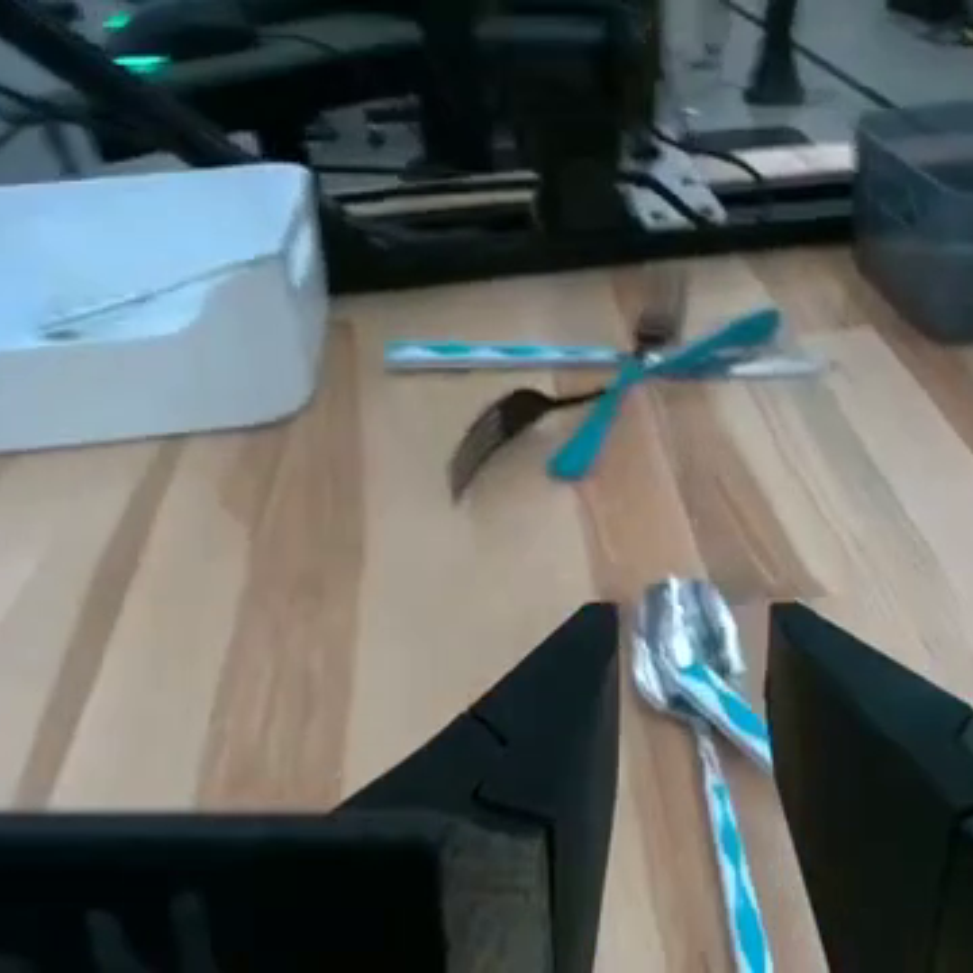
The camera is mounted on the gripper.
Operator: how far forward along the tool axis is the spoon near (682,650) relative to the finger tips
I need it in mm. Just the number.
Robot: 152
